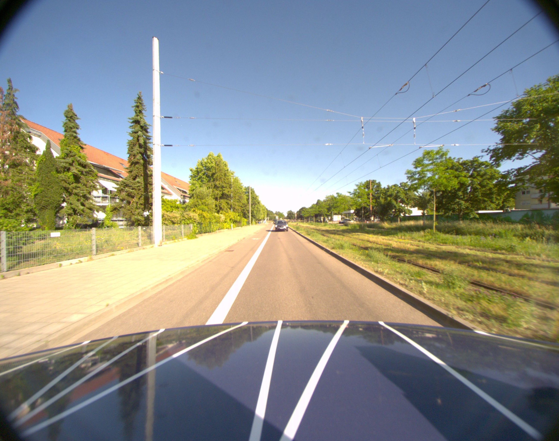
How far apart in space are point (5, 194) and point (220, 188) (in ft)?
62.8

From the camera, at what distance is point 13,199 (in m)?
13.1

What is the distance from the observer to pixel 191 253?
32.4 ft

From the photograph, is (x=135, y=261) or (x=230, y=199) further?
(x=230, y=199)

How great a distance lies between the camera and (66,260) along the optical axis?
7.27m

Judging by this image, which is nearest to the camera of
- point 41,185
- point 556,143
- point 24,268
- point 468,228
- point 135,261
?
point 24,268

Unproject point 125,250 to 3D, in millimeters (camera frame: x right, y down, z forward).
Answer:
(-7799, 1395, 9861)

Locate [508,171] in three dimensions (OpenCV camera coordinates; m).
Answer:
(17.29, -3.86, 14.87)

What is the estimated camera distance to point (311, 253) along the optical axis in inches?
386

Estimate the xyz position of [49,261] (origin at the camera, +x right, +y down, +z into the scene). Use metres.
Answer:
(-8.09, 1.35, 6.86)

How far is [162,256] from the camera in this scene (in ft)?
29.7

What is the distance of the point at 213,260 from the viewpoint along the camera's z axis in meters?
8.81

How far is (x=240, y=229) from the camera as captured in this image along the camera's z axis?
106ft

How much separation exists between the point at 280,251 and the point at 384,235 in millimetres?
11344

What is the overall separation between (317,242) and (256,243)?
15.2 feet

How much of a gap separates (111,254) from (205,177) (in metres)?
26.8

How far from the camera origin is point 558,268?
5.87m

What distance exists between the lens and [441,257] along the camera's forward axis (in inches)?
311

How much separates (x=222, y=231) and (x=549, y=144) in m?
28.1

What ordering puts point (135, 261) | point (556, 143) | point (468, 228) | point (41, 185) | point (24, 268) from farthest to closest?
point (468, 228) > point (41, 185) > point (556, 143) > point (135, 261) > point (24, 268)

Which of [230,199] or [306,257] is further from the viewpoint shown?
[230,199]

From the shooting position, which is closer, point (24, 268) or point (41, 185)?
point (24, 268)

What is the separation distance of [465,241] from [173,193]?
44.2 metres
